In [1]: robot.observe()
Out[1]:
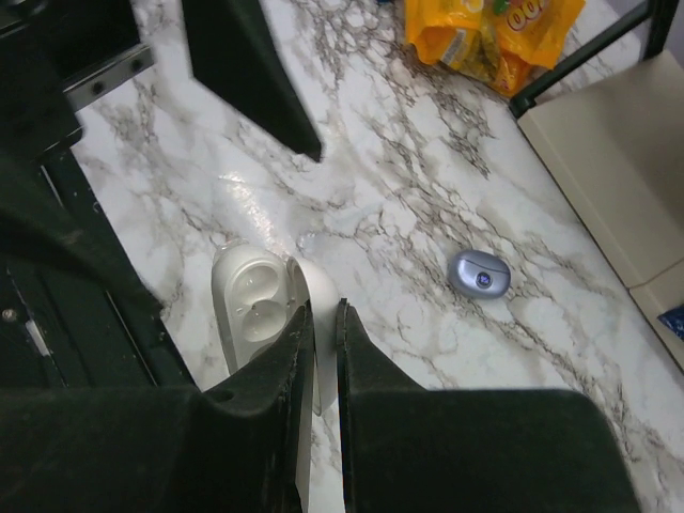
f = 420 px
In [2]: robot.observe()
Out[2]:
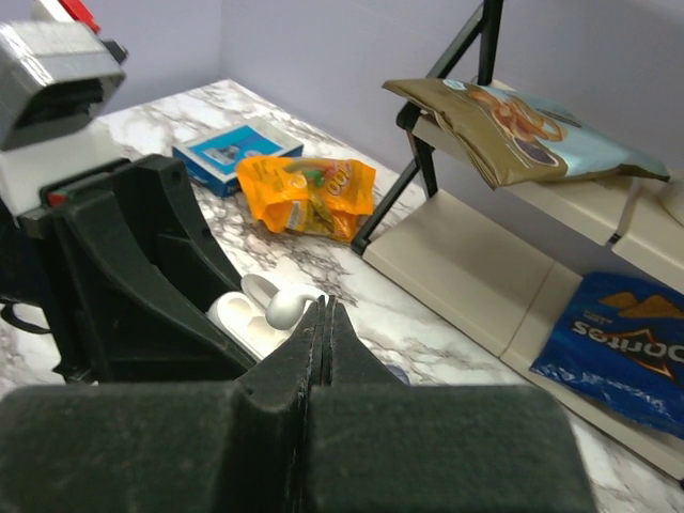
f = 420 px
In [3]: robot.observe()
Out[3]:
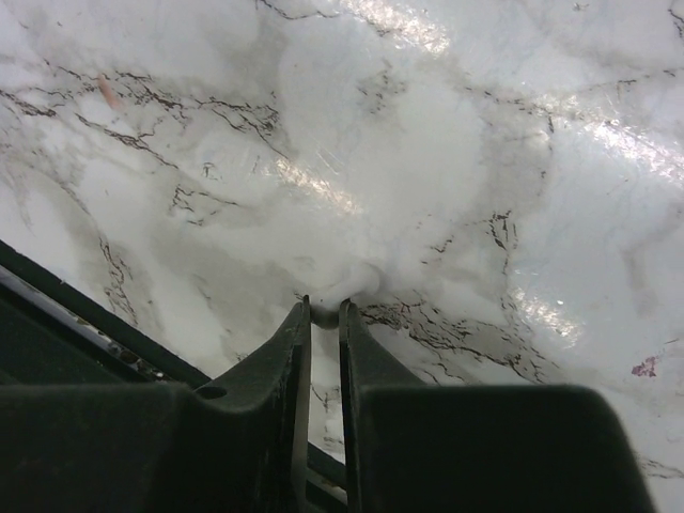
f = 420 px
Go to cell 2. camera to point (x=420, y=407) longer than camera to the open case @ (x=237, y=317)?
No
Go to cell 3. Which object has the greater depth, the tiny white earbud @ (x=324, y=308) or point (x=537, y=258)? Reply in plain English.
I think the tiny white earbud @ (x=324, y=308).
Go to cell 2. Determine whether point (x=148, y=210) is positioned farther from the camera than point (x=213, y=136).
No
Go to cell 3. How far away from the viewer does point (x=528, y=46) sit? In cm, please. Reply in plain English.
Its depth is about 12.3 centimetres.
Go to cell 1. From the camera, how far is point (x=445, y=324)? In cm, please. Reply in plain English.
42.7 centimetres from the camera.
